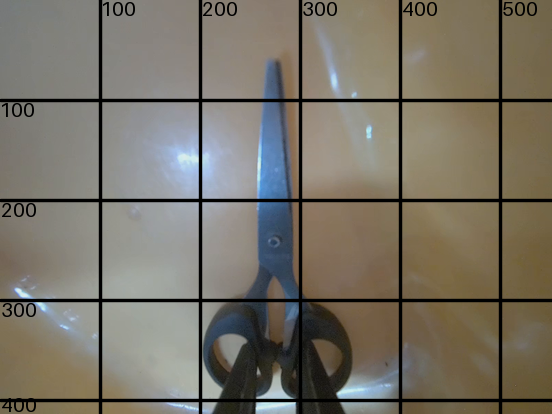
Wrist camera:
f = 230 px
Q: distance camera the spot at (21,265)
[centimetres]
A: 9.2
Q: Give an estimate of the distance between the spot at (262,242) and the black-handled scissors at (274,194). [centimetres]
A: 1.9
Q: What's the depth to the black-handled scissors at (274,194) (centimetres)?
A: 7.5
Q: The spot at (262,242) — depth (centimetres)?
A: 8.4
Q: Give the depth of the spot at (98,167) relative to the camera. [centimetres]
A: 7.9
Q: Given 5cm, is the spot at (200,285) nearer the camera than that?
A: Nope.
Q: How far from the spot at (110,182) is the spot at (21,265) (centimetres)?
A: 5.4
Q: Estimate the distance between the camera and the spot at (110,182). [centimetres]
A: 8.0
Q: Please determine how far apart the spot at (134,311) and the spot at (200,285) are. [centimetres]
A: 3.4
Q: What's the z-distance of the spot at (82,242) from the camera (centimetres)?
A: 8.8
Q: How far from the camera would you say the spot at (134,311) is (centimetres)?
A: 9.9
